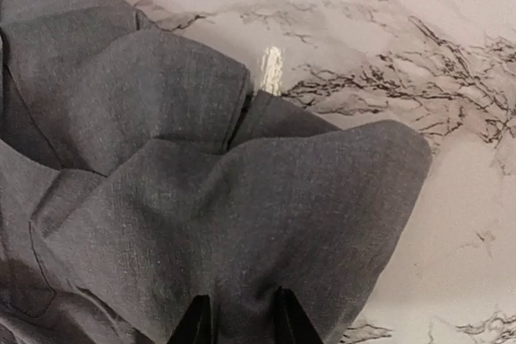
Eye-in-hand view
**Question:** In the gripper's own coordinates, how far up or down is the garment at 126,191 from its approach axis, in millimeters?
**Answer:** 27 mm up

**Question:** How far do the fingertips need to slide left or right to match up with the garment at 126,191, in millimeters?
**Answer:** 41 mm left

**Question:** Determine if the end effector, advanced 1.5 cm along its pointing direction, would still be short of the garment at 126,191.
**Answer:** yes

